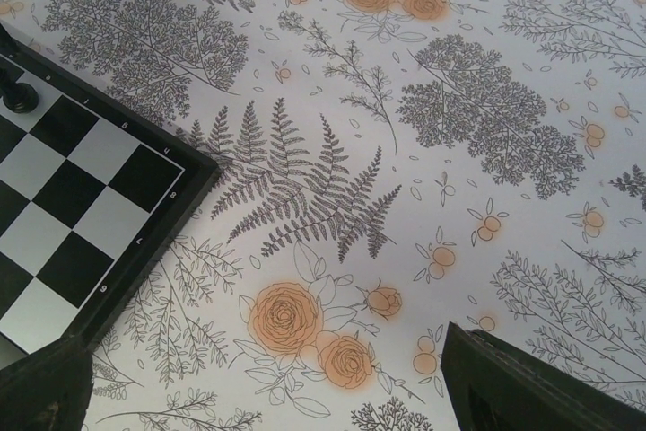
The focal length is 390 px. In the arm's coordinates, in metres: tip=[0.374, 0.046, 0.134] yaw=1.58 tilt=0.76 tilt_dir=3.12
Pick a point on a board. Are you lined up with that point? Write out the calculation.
Board: at (39, 208)
Going straight down, the gripper lands at: (271, 349)
Error right in the image: about -0.133 m
Error up in the image: about 0.076 m
Image right, in the arm's axes = (cos(yaw), sin(yaw)) = (cos(1.58), sin(1.58)) = (-0.009, 1.000)
Image up, in the arm's axes = (-sin(yaw), cos(yaw)) = (-1.000, -0.009)
Move = error right * image right + error up * image up = -0.133 * (-0.009, 1.000) + 0.076 * (-1.000, -0.009) = (-0.075, -0.134) m
Target = tip + move = (0.374, 0.046) + (-0.075, -0.134) = (0.299, -0.088) m
Length of the move = sqrt((-0.075)^2 + (-0.134)^2) = 0.154 m
Lined up (within 0.02 m)? 0.154 >= 0.02, so no
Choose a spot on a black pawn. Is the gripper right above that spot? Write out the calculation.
Black pawn: at (21, 96)
Going straight down, the gripper lands at: (271, 349)
Error right in the image: about -0.153 m
Error up in the image: about 0.144 m
Image right, in the arm's axes = (cos(yaw), sin(yaw)) = (cos(1.58), sin(1.58)) = (-0.009, 1.000)
Image up, in the arm's axes = (-sin(yaw), cos(yaw)) = (-1.000, -0.009)
Move = error right * image right + error up * image up = -0.153 * (-0.009, 1.000) + 0.144 * (-1.000, -0.009) = (-0.143, -0.154) m
Target = tip + move = (0.374, 0.046) + (-0.143, -0.154) = (0.231, -0.108) m
Length of the move = sqrt((-0.143)^2 + (-0.154)^2) = 0.210 m
Lined up (within 0.02 m)? 0.210 >= 0.02, so no
